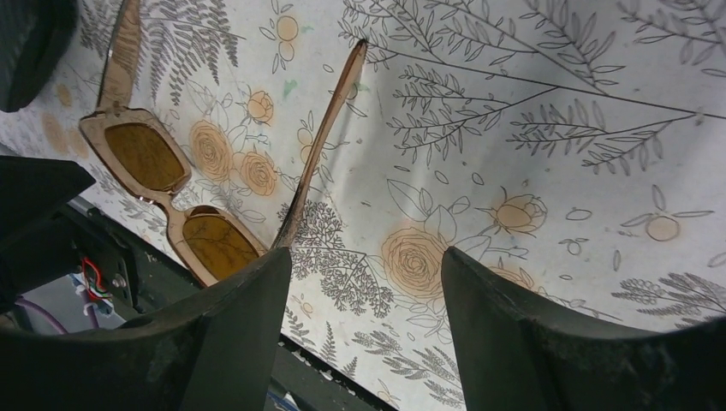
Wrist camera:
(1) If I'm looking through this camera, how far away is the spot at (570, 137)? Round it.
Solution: ~13 centimeters.
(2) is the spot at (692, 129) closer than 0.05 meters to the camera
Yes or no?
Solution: No.
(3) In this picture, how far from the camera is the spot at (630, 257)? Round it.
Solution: ~13 centimeters.
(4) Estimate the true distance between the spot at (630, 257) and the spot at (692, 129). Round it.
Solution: ~5 centimeters.
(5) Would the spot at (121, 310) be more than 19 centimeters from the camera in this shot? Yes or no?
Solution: Yes.
